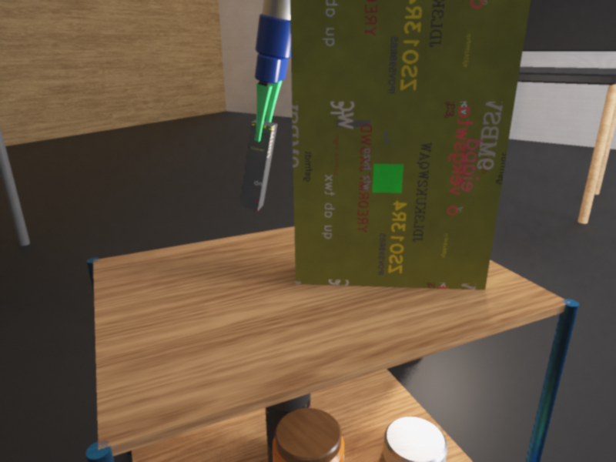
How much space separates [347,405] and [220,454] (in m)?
0.210

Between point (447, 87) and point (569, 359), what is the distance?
0.683 meters

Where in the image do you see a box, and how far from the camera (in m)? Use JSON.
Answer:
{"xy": [257, 166], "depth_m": 0.937}

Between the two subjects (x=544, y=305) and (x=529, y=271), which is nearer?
(x=544, y=305)

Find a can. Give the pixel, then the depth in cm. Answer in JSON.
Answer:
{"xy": [413, 441], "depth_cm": 62.6}

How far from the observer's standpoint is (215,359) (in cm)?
37.7

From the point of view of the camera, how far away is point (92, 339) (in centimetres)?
92.3

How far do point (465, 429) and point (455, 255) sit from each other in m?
0.376

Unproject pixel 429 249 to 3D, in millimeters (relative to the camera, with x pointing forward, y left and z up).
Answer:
(466, -123, -18)

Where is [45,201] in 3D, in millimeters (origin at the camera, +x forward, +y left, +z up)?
(1754, 1001, 113)

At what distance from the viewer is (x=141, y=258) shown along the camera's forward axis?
557 mm

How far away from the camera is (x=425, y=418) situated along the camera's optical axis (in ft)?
2.333

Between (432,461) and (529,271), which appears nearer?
(432,461)

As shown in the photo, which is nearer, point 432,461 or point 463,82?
point 463,82

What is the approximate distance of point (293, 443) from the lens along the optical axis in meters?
0.516

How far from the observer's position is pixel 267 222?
4.998 feet

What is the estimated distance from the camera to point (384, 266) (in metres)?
0.477

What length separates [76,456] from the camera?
2.165 ft

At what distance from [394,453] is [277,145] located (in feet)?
7.353
